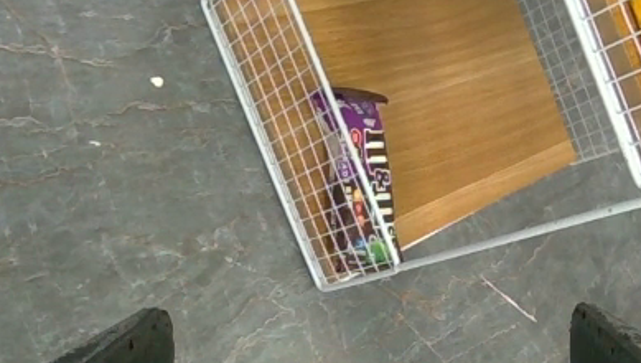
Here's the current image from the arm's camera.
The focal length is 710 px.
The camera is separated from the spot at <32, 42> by 398 millimeters.
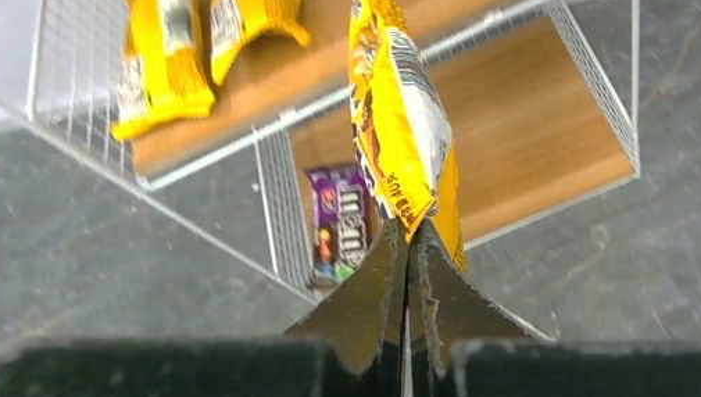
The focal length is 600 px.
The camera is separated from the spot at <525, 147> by 518 millimeters.
